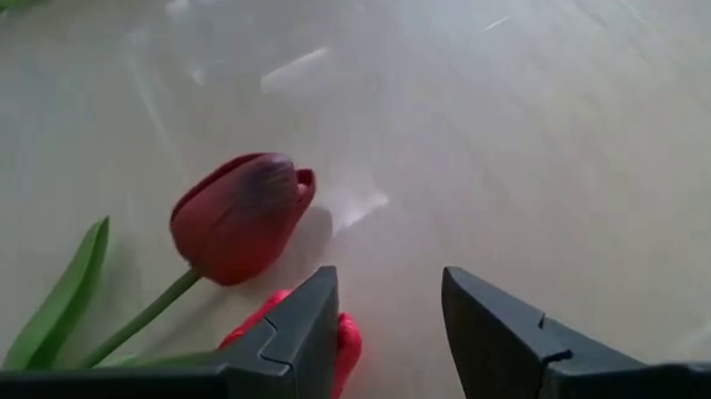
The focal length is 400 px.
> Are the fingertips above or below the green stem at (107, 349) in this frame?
above
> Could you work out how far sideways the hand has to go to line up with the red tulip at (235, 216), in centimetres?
4.5cm to the left
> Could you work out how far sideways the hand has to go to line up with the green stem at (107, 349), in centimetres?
9.0cm to the left
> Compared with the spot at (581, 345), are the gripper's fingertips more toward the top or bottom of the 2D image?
top
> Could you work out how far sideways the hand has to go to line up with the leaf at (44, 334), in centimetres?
10.8cm to the left
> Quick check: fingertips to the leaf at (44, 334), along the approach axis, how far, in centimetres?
0.6cm
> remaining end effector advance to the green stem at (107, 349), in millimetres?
6mm
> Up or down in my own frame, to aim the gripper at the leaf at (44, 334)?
down
